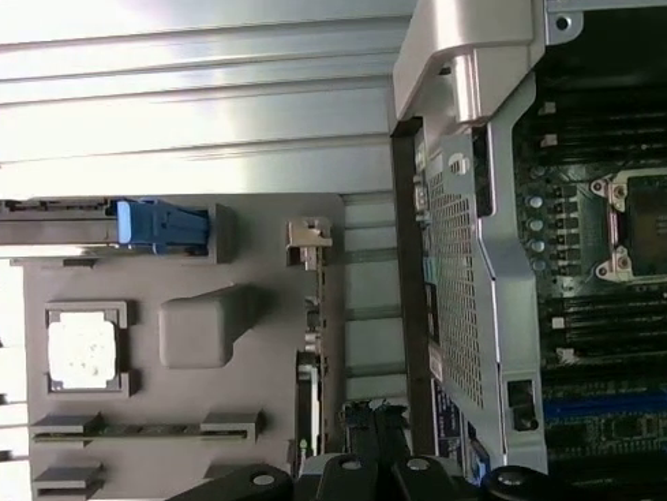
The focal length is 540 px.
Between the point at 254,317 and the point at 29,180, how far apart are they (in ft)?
0.603

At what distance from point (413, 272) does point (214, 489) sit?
0.270 m

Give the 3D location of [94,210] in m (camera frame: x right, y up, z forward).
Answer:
(-0.096, 0.016, 0.218)

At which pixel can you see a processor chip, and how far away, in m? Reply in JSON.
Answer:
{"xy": [83, 347], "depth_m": 0.351}

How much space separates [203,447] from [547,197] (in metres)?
0.286

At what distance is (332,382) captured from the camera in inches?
14.50

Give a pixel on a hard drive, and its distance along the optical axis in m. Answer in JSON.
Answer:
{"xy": [86, 224], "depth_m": 0.218}

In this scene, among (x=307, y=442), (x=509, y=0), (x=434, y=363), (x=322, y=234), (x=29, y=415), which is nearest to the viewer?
(x=509, y=0)

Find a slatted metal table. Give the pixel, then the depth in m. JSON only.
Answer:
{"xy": [182, 67], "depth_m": 0.373}

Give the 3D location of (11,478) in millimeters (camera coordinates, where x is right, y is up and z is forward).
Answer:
(-227, -161, 374)

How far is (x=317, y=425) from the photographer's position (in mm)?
291

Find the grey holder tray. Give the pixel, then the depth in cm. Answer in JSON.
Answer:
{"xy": [182, 470], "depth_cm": 36.5}

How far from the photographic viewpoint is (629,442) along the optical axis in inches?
13.79

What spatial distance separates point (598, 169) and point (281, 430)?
0.274 meters

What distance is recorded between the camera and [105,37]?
1.228ft

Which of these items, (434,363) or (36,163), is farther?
(36,163)

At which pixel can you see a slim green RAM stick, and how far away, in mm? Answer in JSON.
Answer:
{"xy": [147, 426], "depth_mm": 359}

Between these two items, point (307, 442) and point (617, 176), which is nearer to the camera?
point (307, 442)

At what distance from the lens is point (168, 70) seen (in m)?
0.373

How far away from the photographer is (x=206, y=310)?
0.226m

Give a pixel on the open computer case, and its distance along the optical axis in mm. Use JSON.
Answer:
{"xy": [469, 27], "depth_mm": 203}

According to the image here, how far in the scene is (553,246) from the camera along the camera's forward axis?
349 mm

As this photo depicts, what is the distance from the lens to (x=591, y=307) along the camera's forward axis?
0.350 m
